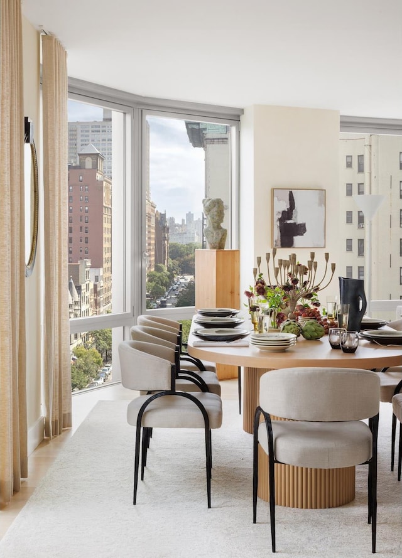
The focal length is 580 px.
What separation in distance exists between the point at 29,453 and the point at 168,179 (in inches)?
127

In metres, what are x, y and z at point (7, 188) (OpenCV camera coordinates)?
(-1.01, -0.47, 3.04)

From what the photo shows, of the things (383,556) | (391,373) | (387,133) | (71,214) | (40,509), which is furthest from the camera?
(387,133)

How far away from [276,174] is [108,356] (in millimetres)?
2539

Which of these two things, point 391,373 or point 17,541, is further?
point 391,373

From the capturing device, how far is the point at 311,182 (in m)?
6.21

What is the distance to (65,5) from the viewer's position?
3604 mm

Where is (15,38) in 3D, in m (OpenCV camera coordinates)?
(-1.01, -1.31, 3.19)

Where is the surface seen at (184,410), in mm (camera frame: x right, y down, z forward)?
(-81, 668, 2971)

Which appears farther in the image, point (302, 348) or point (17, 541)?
point (302, 348)

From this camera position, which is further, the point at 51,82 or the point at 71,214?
the point at 71,214

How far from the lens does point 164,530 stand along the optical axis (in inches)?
107

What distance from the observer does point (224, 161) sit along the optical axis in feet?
20.9

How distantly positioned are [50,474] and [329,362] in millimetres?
1813

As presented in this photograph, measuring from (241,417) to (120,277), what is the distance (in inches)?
78.7

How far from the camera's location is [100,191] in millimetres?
5559

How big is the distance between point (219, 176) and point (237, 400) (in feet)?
8.22

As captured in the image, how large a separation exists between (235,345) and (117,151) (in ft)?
10.5

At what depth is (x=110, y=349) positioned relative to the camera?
5730 millimetres

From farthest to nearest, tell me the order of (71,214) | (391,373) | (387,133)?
(387,133) → (71,214) → (391,373)

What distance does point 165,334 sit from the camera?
12.7 ft

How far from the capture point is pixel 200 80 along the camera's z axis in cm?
520

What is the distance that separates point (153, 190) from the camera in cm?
598
